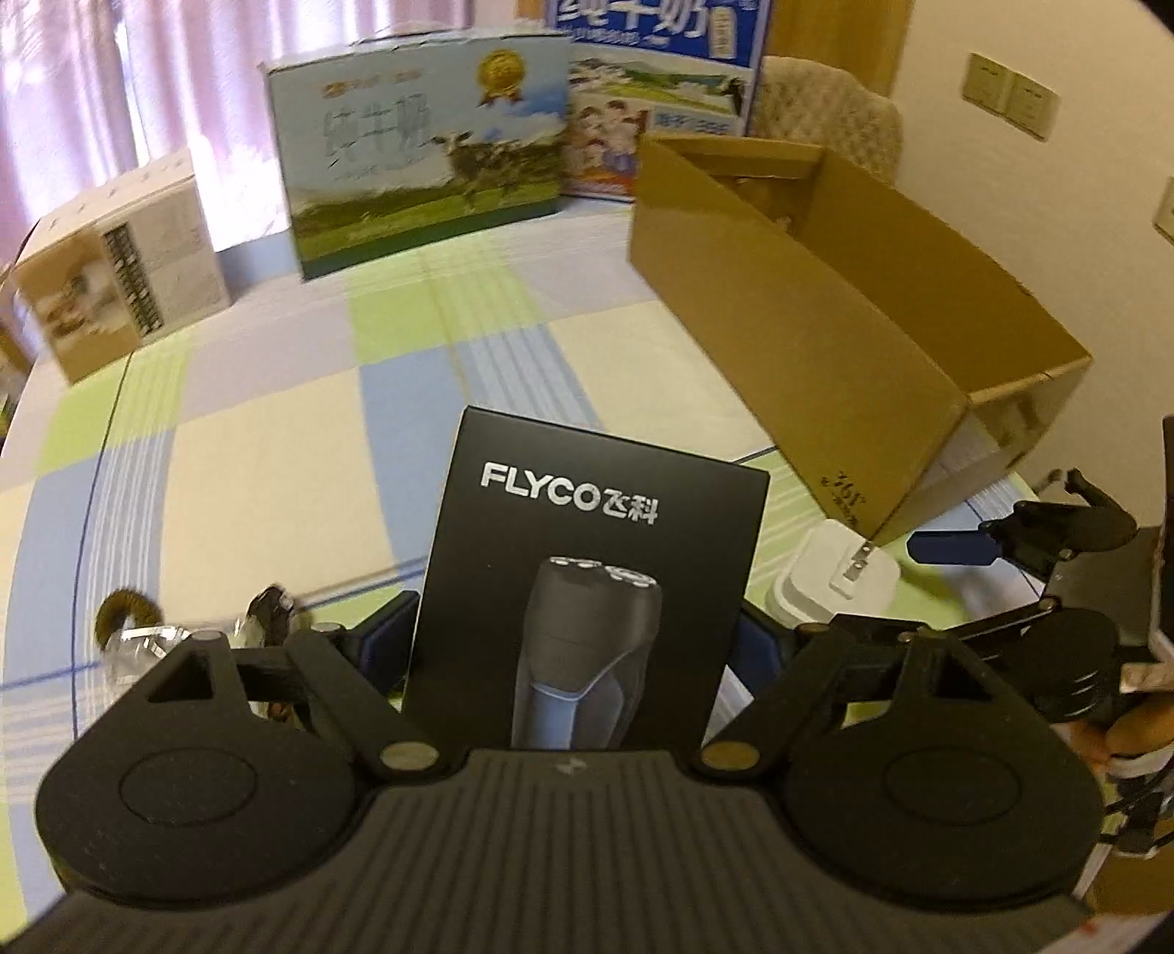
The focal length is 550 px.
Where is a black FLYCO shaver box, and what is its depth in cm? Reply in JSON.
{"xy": [596, 591], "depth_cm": 10.8}
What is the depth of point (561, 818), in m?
0.050
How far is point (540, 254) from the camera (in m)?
0.488
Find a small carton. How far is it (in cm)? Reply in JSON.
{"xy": [894, 362], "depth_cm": 23.1}
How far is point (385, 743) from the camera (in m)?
0.062
